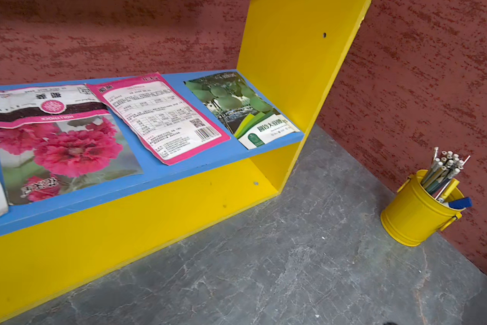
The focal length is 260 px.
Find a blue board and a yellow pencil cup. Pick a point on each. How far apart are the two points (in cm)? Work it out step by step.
Blue board: at (26, 215), depth ≈ 21.6 cm
Yellow pencil cup: at (414, 215), depth ≈ 48.3 cm
Offset across the image ≈ 49.4 cm
Depth offset = 48.3 - 21.6 = 26.7 cm
Straight-line distance = √(offset across the image² + depth offset²) = √(49.4² + 26.7²) = 56.2 cm
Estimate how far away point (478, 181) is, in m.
0.550
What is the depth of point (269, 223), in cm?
46.9
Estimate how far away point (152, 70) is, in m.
0.559
